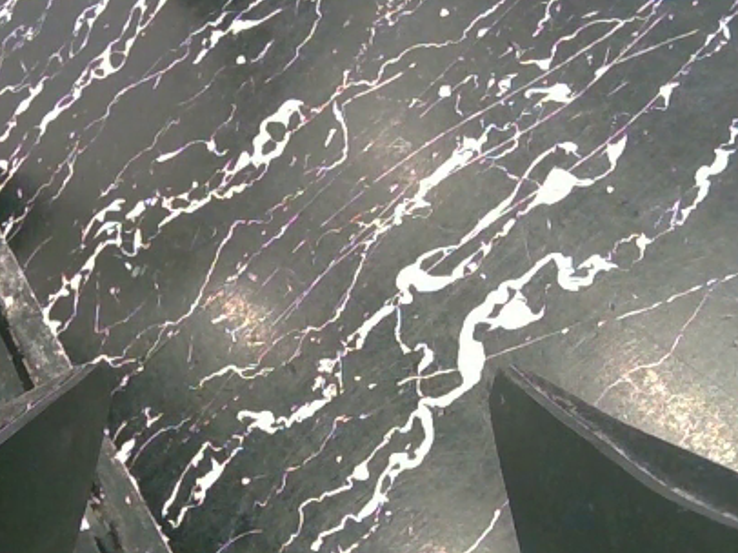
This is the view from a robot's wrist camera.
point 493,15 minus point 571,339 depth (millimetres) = 67
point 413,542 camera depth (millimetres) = 303
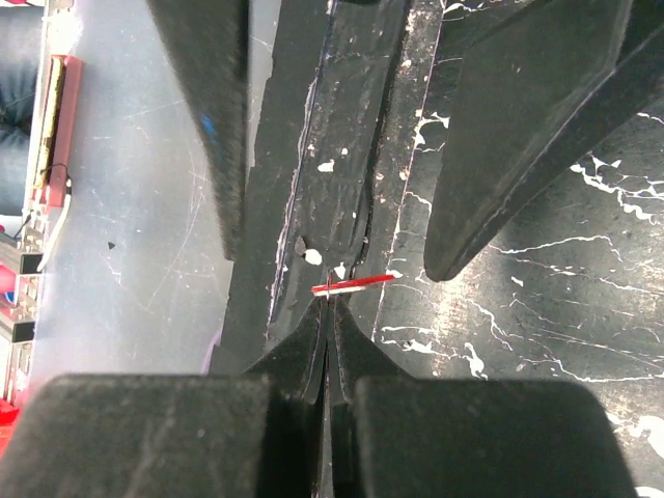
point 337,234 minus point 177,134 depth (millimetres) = -100
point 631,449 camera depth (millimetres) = 231
